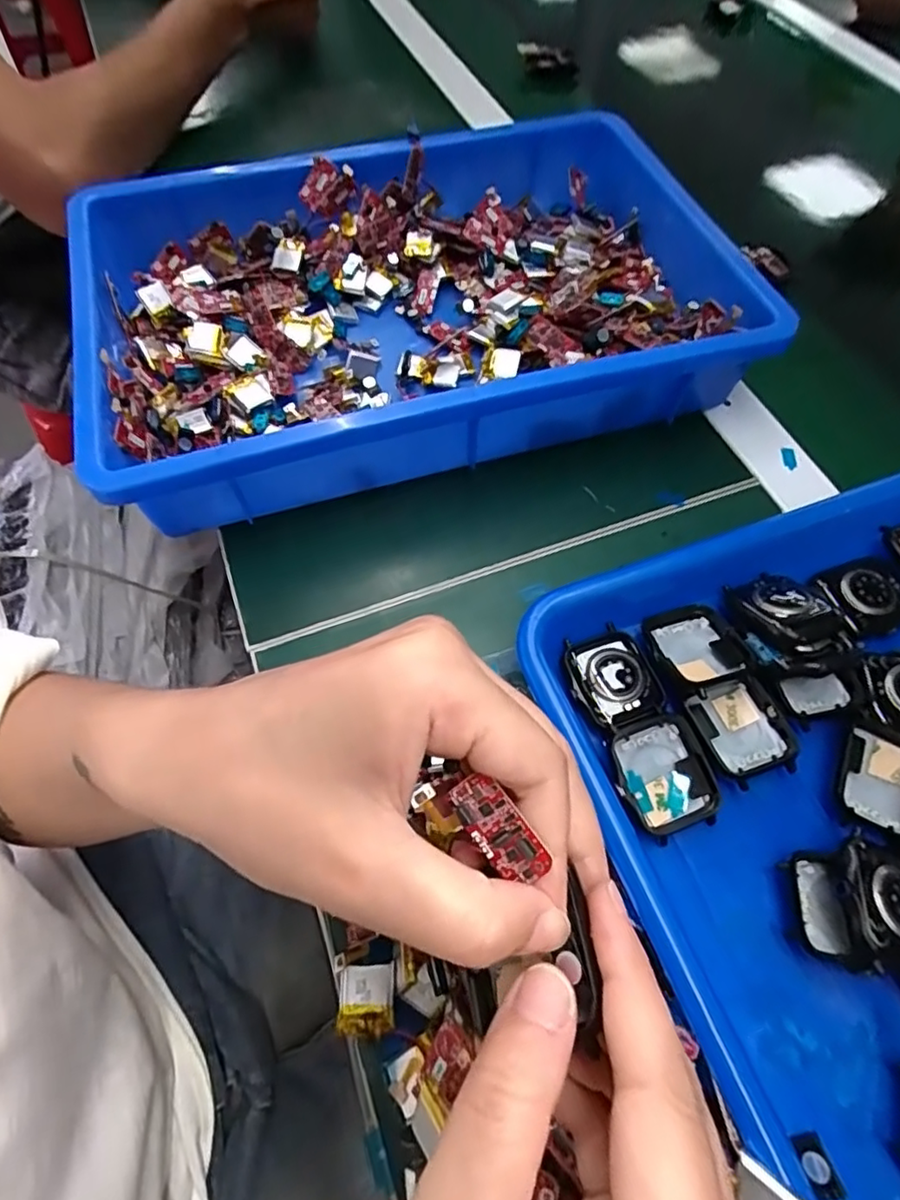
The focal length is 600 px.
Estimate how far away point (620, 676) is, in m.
0.254
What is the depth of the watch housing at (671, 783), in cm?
24.0
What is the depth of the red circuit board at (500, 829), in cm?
14.6
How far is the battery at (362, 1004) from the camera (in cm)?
20.9
